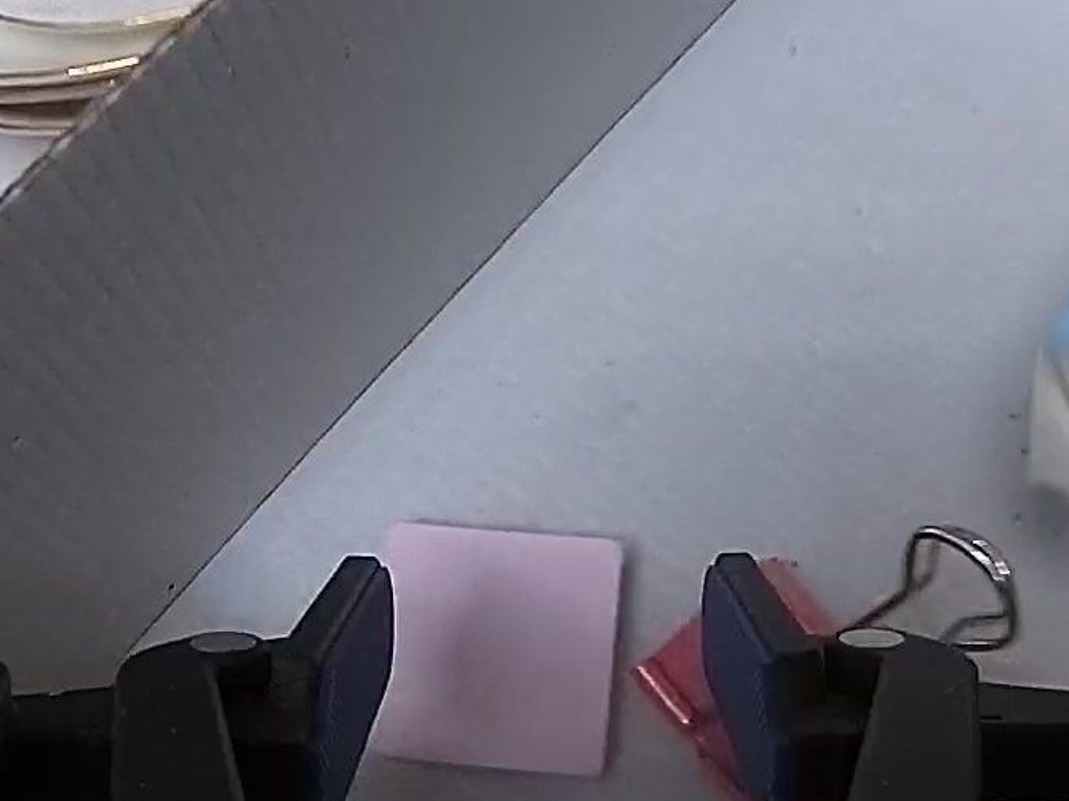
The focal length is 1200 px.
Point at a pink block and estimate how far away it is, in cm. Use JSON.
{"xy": [502, 622], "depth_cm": 21.0}
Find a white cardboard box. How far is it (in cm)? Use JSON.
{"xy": [654, 168], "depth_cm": 25.1}
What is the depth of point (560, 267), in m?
0.242
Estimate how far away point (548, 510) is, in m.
0.220
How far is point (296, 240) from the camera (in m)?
0.181
